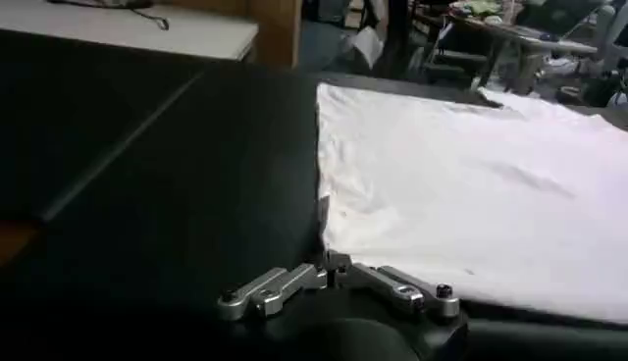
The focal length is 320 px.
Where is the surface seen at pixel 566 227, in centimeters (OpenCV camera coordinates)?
(26.5, 4.8, 33.3)

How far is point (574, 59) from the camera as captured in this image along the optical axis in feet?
6.346

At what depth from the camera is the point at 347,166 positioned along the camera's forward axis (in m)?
0.387

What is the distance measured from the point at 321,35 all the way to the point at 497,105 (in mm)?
4715

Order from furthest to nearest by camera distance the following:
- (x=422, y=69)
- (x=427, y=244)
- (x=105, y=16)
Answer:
(x=422, y=69) → (x=105, y=16) → (x=427, y=244)

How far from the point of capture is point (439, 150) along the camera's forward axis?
44.6 centimetres

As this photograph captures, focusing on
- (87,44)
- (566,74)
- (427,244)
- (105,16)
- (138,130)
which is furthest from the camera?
(566,74)

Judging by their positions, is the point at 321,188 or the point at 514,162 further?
the point at 514,162

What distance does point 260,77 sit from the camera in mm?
625

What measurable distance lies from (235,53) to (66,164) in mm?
553

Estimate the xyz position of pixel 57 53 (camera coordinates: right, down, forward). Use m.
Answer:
(-0.474, -0.237, 0.599)

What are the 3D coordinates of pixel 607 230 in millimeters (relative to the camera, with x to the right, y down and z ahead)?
(310, 52, 337)

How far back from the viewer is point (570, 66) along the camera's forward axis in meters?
1.920

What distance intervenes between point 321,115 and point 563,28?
183.9 centimetres

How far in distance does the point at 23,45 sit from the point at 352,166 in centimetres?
67.2

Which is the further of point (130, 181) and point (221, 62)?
point (221, 62)

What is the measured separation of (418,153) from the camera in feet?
1.426

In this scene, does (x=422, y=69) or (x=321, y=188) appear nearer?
(x=321, y=188)

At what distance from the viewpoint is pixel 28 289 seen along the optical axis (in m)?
0.215

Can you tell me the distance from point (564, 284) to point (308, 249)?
0.214m

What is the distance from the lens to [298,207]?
31.9 centimetres

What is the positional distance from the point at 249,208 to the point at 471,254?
0.675 feet

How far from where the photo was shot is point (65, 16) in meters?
0.874
